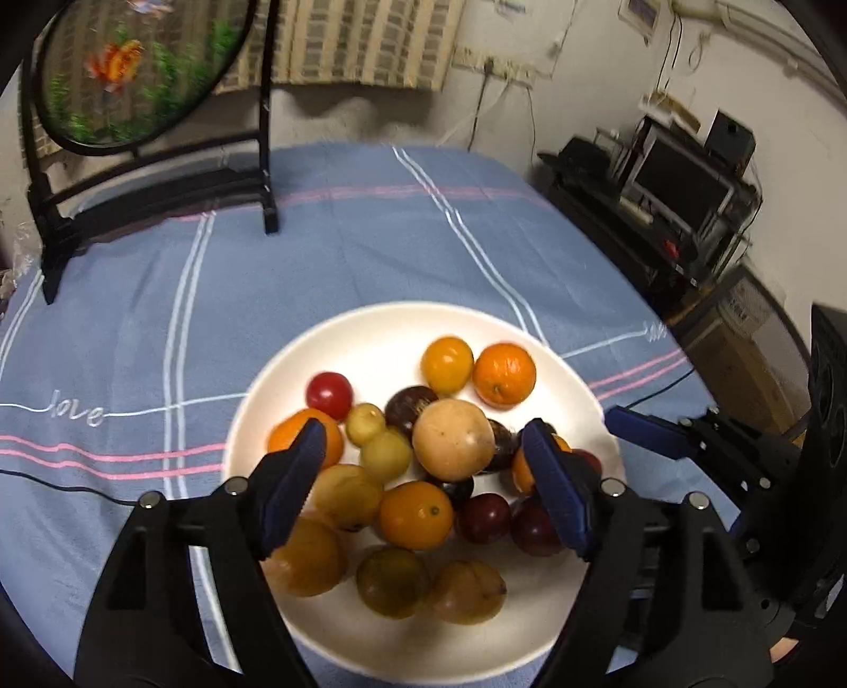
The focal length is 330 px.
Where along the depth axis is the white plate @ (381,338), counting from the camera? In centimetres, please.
In this image, the depth of the white plate @ (381,338) is roughly 23.5 centimetres.
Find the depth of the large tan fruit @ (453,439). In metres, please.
The camera sees the large tan fruit @ (453,439) at a depth of 0.154 metres.
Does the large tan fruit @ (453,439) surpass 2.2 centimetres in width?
yes
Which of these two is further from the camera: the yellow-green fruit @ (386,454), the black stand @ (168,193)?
In this photo, of the yellow-green fruit @ (386,454) and the black stand @ (168,193), the more distant one is the black stand.
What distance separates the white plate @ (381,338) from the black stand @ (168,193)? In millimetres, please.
Between the white plate @ (381,338) and the black stand @ (168,193), the distance is 338 millimetres.
